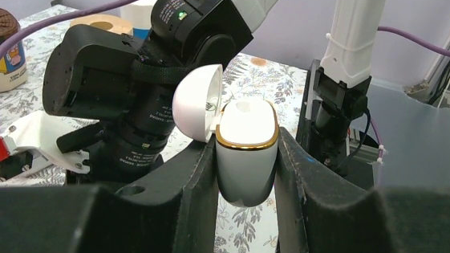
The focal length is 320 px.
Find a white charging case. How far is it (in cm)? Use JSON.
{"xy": [245, 127], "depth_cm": 11.2}
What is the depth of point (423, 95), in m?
0.77
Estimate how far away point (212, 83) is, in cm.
11.4
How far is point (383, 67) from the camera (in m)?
0.81
